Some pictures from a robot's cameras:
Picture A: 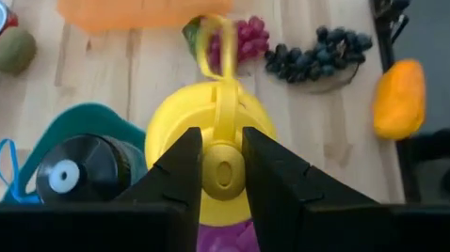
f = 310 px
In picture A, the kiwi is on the left.
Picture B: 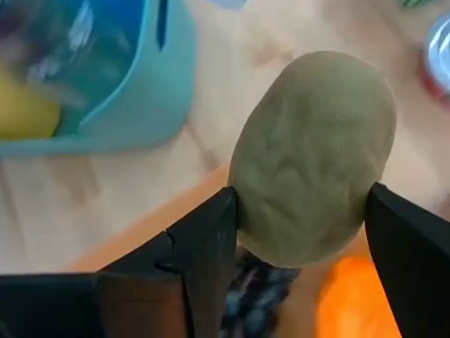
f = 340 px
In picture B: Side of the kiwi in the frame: right.
